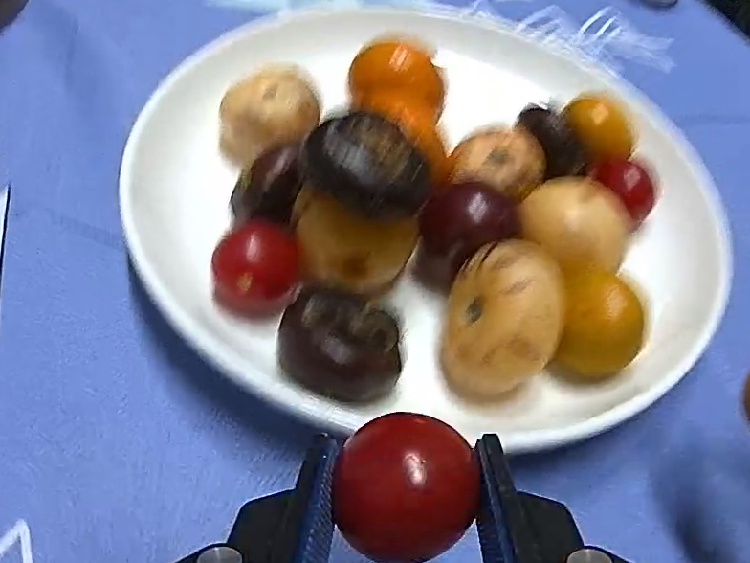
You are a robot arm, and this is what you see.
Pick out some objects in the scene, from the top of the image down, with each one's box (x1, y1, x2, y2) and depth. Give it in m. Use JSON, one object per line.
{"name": "white plate", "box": [119, 8, 731, 451], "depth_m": 0.223}
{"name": "orange cherry tomato", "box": [348, 37, 446, 117], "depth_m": 0.238}
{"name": "orange cherry tomato", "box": [356, 91, 449, 182], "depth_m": 0.219}
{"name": "orange cherry tomato", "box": [562, 93, 634, 161], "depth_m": 0.255}
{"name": "dark red round fruit", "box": [415, 181, 521, 290], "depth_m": 0.202}

